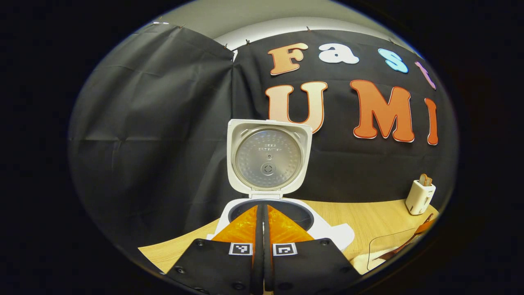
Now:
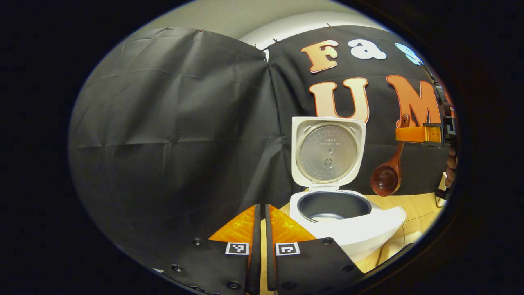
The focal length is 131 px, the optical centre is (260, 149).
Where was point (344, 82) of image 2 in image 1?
[302, 86]
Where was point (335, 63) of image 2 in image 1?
[297, 66]
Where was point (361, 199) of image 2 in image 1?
[304, 209]
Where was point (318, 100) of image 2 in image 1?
[272, 104]
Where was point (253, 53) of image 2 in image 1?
[222, 52]
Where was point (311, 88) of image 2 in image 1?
[267, 91]
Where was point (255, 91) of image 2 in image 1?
[211, 92]
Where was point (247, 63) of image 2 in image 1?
[210, 63]
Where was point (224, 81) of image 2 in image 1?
[182, 79]
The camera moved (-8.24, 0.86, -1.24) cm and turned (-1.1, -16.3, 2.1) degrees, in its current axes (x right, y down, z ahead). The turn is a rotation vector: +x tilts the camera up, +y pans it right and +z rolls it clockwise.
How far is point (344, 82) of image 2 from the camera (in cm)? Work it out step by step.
Same point in image 1: (302, 86)
Lens distortion: too large to triangulate
Depth by eye: about 48.3 cm
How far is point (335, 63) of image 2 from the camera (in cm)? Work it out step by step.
Same point in image 1: (297, 66)
Lens distortion: too large to triangulate
Depth by eye: about 50.2 cm
